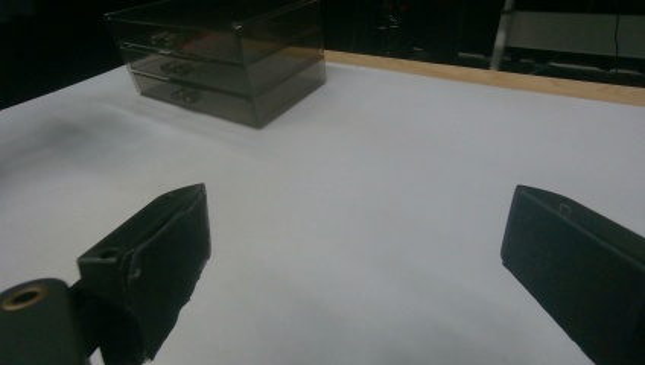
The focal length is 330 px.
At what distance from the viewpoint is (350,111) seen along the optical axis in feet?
1.197

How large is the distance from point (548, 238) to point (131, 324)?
9.0 centimetres

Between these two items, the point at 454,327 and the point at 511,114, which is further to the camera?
the point at 511,114

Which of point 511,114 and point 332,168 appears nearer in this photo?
point 332,168

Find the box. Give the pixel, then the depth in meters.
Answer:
(221, 58), 0.321 meters

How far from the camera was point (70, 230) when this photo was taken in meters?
0.261

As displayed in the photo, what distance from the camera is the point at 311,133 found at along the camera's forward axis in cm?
33.9

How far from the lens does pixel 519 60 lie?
162.6cm

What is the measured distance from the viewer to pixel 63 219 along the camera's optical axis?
0.273 m

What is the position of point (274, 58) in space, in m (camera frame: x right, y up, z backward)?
(-0.049, 0.127, -0.340)

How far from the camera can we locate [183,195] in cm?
8.1

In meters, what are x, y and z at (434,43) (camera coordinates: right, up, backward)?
(0.601, 0.743, -1.761)

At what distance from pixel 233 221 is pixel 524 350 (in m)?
0.197

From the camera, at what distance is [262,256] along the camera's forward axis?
0.222 m

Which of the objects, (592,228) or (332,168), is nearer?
(592,228)

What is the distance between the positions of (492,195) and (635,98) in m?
0.251

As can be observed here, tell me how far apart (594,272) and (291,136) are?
11.49 inches

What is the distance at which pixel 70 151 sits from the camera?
360mm
